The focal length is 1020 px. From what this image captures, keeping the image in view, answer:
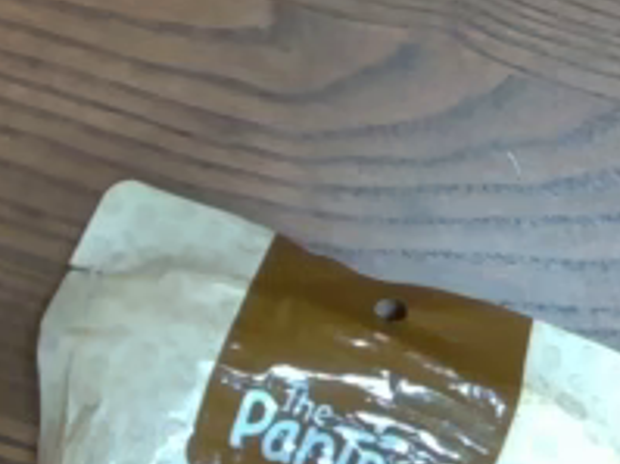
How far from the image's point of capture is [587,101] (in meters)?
0.273

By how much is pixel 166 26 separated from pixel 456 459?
5.28 inches

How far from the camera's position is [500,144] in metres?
0.270

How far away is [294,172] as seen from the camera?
26.7cm

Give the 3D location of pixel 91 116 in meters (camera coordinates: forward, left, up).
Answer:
(0.267, 0.057, 0.030)

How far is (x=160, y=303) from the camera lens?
24.0 cm

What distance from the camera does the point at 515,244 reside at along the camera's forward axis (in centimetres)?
26.7

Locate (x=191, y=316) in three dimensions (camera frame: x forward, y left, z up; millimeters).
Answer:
(238, 27, -19)

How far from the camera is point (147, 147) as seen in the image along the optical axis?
26.6 cm

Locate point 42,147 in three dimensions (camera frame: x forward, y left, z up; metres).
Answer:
(0.265, 0.069, 0.022)

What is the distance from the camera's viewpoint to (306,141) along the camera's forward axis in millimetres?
268

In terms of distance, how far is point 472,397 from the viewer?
24.1cm

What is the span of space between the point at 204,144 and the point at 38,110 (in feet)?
0.143

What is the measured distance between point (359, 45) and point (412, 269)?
0.204 feet

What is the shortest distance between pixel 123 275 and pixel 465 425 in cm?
8.9

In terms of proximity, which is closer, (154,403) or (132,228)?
(154,403)

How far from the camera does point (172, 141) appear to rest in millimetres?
267

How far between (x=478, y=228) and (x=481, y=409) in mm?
51

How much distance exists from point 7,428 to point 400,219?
112 mm

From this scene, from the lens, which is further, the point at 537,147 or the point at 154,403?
the point at 537,147
